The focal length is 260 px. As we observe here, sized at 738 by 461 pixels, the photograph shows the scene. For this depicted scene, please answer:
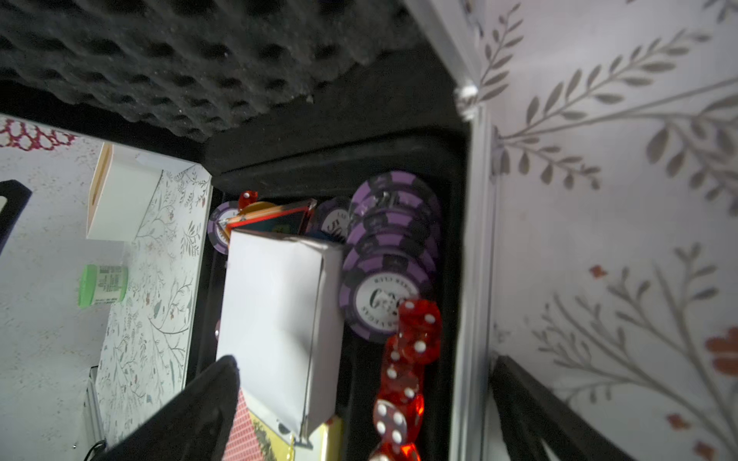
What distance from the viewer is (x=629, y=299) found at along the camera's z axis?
0.262ft

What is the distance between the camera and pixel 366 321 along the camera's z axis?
10.9 centimetres

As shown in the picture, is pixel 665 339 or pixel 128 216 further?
pixel 128 216

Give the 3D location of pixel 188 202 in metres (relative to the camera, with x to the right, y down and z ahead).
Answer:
(-0.226, -0.029, 0.328)

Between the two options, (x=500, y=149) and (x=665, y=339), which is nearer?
(x=665, y=339)

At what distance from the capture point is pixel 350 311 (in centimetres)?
11.1

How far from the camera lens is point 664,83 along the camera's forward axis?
81 millimetres

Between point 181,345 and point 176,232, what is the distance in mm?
137

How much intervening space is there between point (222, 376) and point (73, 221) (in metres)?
0.70

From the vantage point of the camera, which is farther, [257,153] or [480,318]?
[257,153]

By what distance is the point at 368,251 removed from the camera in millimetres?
107

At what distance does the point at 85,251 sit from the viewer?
539 mm

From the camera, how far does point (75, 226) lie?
0.52 meters

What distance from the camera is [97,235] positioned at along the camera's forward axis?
0.43m

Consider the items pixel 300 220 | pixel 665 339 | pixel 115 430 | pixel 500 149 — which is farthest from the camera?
pixel 115 430

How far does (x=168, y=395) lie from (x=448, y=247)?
365 millimetres

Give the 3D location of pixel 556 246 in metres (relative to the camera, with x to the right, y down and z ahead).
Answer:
(0.069, 0.006, 0.093)

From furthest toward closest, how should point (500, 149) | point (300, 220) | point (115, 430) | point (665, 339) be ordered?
point (115, 430)
point (300, 220)
point (500, 149)
point (665, 339)

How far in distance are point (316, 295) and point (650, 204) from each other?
0.12 meters

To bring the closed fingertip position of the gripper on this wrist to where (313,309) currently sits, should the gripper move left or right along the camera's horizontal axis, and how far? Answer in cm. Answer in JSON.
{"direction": "left", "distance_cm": 2.3}

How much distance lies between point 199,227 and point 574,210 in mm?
336

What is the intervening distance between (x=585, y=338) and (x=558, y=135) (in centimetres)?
6.7

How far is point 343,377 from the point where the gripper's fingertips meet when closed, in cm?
3.9

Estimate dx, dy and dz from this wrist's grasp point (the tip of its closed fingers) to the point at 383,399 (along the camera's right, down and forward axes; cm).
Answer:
(0.6, 1.0, 0.2)

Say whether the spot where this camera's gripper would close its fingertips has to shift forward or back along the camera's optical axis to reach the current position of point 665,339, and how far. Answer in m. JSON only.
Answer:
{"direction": "back", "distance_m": 0.021}

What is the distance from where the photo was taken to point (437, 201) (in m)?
0.11

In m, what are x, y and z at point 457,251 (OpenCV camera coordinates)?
(0.037, 0.009, 0.103)
